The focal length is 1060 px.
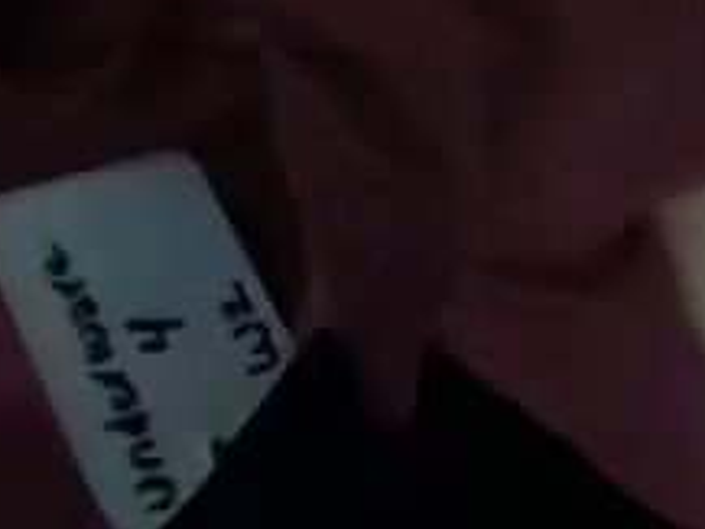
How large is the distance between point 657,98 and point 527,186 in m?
0.020

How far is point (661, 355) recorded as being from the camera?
138mm

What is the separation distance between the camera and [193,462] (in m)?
0.127

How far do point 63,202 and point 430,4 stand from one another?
0.054 m

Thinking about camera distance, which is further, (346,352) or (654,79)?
(654,79)

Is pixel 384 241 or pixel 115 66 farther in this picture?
pixel 115 66

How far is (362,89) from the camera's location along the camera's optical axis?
0.123m

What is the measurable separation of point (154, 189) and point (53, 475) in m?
0.038

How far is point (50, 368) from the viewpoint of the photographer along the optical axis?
133 millimetres

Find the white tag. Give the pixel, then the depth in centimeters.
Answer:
(147, 345), 13.1 centimeters

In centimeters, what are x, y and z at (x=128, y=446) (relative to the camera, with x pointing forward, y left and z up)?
(12.9, 2.7, -2.2)

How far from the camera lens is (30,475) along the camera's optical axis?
0.440ft

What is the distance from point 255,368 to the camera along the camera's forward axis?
5.06 inches

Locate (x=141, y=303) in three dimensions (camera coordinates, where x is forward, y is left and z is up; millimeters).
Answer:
(133, 27, -5)

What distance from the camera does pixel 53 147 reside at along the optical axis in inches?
5.57

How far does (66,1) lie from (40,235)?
32mm

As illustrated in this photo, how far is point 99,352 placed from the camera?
13.2 cm
